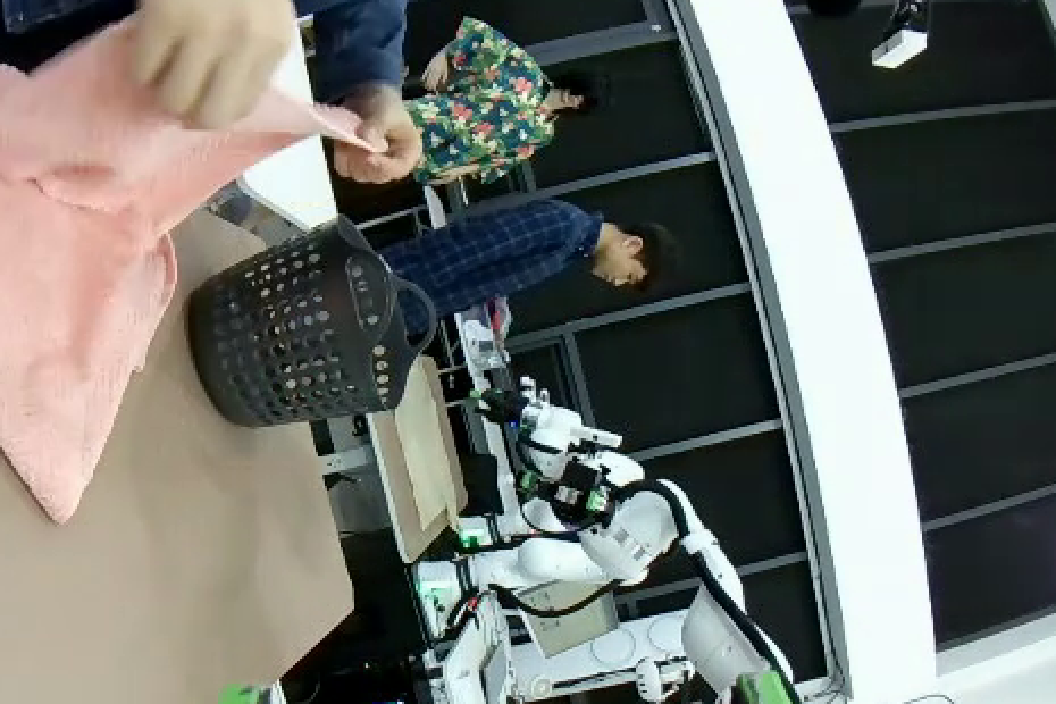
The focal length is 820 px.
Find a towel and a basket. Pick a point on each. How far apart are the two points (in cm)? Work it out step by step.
Towel: pixel (21, 196), depth ≈ 57.7 cm
Basket: pixel (298, 341), depth ≈ 85.8 cm
Offset across the image ≈ 20.2 cm
Depth offset = 85.8 - 57.7 = 28.1 cm
Straight-line distance = √(offset across the image² + depth offset²) = √(20.2² + 28.1²) = 34.6 cm
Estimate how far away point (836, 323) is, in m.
4.486
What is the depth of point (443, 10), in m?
4.692
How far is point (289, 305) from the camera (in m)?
0.849
